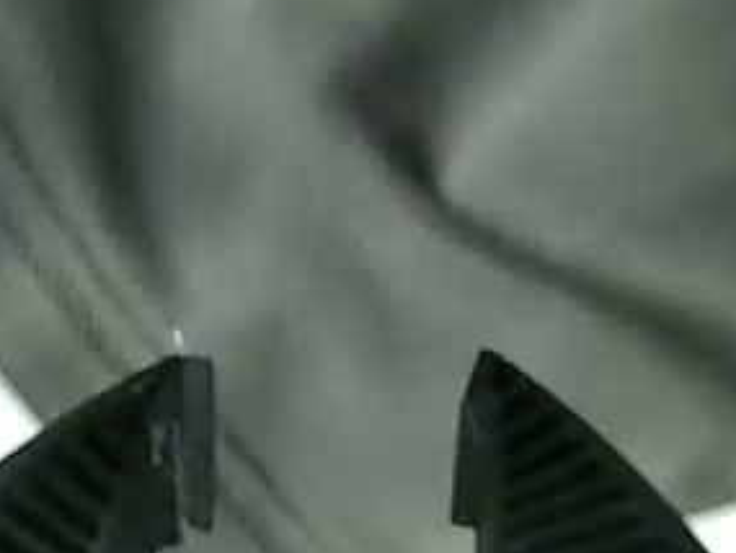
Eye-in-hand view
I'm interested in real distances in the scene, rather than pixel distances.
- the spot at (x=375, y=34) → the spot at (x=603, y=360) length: 7cm
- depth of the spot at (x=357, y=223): 17cm
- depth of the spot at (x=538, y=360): 18cm
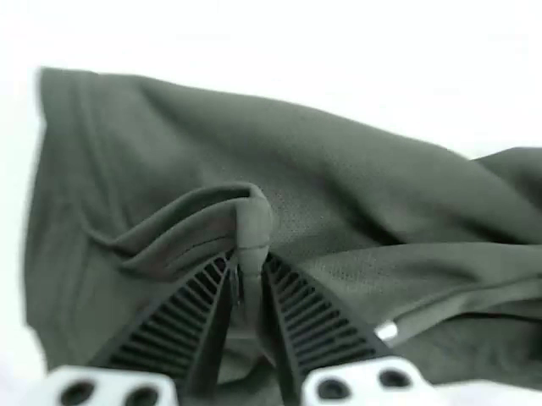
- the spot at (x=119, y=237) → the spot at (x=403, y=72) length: 12cm
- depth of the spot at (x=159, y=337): 9cm
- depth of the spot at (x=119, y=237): 15cm
